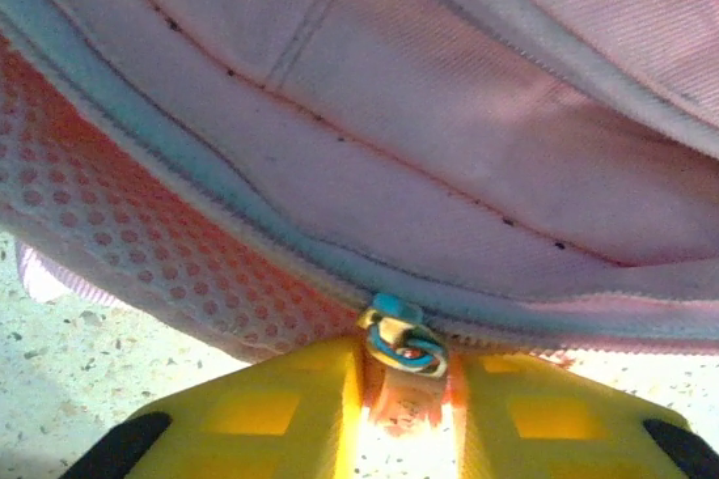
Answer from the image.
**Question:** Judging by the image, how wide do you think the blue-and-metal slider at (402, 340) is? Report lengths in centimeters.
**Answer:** 1.5 cm

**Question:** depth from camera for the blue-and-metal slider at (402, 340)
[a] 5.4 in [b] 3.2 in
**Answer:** [b] 3.2 in

